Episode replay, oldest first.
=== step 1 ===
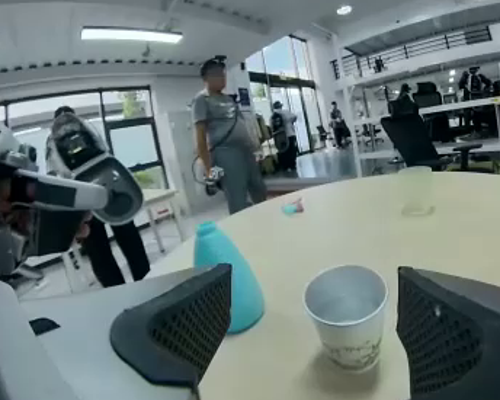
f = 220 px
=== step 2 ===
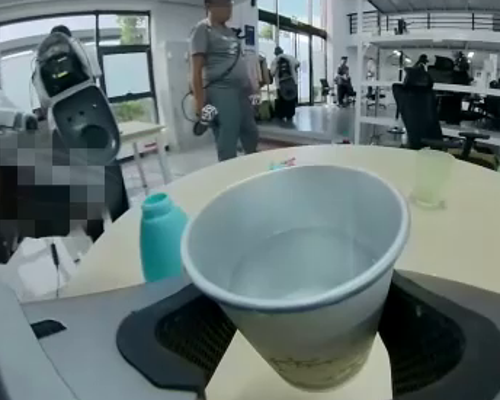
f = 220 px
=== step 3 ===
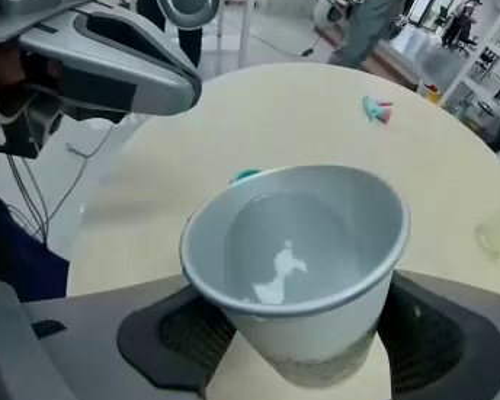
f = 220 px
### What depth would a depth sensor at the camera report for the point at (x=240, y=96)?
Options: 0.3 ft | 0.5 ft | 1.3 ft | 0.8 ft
1.3 ft

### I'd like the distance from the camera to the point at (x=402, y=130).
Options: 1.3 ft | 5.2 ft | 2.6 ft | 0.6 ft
1.3 ft

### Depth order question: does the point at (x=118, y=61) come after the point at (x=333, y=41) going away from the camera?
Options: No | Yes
No

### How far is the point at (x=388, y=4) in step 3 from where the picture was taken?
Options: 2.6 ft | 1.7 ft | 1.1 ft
2.6 ft

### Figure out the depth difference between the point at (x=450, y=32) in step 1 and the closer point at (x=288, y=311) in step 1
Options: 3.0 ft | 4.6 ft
3.0 ft

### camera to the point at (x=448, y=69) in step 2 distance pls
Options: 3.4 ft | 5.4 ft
5.4 ft

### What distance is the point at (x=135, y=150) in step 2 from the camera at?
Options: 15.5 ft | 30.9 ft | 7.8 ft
7.8 ft

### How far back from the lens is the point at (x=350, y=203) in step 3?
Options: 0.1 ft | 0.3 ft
0.3 ft

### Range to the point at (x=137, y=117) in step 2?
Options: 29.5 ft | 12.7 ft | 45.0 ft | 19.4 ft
12.7 ft

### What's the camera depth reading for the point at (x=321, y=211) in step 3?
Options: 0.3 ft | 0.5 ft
0.3 ft

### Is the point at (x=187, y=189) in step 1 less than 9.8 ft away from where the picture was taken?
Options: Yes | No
No

